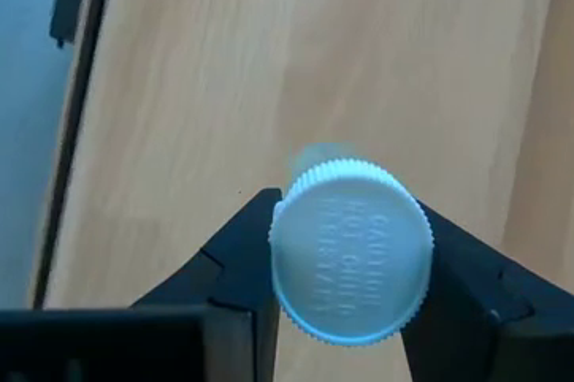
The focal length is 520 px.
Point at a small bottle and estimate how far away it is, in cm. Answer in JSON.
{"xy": [349, 225], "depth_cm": 7.6}
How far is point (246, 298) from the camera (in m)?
0.062
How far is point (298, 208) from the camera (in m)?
0.076
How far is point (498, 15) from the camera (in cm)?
21.3
